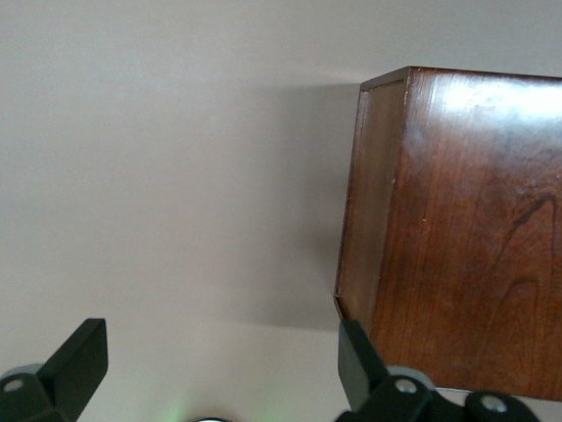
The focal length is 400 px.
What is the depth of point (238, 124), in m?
0.61
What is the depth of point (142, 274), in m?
0.66
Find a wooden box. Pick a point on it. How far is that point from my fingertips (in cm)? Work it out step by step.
Where the fingertips would meet: pixel (222, 341), depth ≈ 16.4 cm
Wooden box: pixel (454, 273), depth ≈ 41.5 cm
Ahead = object depth − fingertip depth = 41.5 − 16.4 = 25.1 cm
Right of the fingertips ≈ 22.8 cm
Down from the fingertips ≈ 2.4 cm
Straight-line distance = √(ahead² + right² + down²) = √(25.1² + 22.8² + 2.4²) = 34.0 cm
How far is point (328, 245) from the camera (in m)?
0.64
